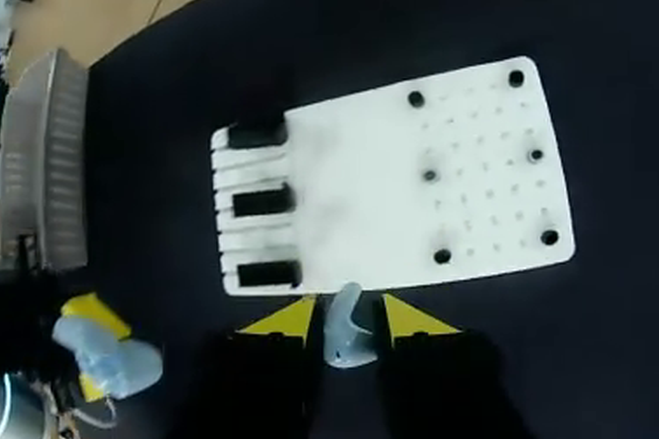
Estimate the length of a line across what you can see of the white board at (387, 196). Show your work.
Physical size ~ 15.6 cm
Endpoints: (368, 91), (404, 285)
Size in the image = sqrt((404 - 368)**2 + (285 - 91)**2) = 197 px
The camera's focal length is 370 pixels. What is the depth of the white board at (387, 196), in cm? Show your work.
Depth = focal length * physical size / size in the image = 370 * 15.6 / 197 = 29.3 cm
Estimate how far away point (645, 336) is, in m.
0.21
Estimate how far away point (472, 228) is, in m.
0.26
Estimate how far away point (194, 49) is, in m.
0.38
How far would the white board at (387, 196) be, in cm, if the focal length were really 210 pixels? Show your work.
Depth = focal length * physical size / size in the image = 210 * 15.6 / 197 = 16.6 cm
